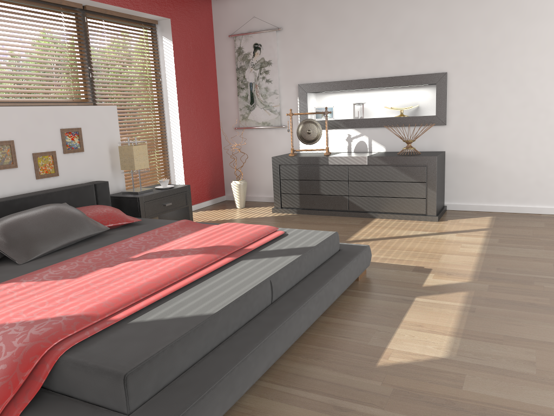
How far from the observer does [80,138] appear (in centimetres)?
400

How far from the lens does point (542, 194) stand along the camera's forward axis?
452 cm

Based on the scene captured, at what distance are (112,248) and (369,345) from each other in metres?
1.51

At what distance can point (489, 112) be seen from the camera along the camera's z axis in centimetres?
460

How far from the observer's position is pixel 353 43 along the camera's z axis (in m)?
5.06

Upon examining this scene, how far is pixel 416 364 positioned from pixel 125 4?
4.13 metres

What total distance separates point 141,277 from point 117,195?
2212 mm

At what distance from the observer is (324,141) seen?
5422 millimetres

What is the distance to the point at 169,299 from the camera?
201 cm

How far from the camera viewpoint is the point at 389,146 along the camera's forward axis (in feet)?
16.7

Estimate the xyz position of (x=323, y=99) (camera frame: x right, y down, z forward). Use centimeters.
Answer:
(55, -126, 559)

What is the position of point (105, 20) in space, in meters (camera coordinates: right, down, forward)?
(-1.63, -1.77, 4.55)

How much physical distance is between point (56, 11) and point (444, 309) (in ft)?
12.7

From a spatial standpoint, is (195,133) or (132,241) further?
(195,133)

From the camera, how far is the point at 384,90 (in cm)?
525

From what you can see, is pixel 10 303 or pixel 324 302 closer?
pixel 10 303

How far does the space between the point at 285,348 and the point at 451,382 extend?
0.67m

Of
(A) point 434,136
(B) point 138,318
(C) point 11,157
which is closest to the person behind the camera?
(B) point 138,318

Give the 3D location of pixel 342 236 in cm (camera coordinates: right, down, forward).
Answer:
(56, 24, 410)

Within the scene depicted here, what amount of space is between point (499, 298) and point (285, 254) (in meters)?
1.19

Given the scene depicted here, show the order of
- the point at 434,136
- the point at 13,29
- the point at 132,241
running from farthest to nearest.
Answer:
the point at 434,136 > the point at 13,29 > the point at 132,241

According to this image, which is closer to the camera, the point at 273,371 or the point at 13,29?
the point at 273,371

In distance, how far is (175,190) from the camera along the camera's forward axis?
445cm
